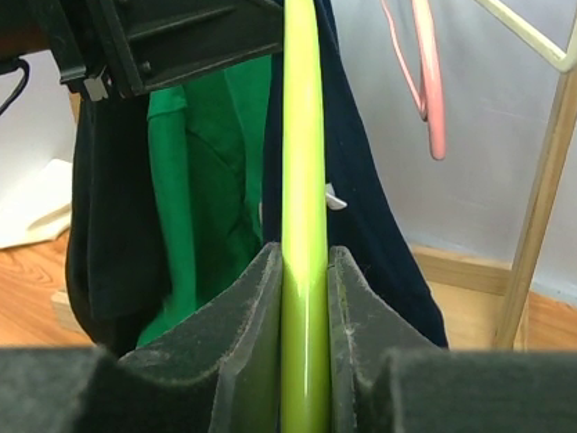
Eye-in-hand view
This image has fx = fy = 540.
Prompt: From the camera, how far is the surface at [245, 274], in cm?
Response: 12.1 centimetres.

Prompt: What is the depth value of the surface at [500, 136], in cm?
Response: 68.1 centimetres.

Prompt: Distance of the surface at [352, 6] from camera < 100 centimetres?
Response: Yes.

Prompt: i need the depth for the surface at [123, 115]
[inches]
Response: 14.6 inches.

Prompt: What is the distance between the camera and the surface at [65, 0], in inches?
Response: 8.2 inches.

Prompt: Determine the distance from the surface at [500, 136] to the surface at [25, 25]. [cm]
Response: 60.3 centimetres.

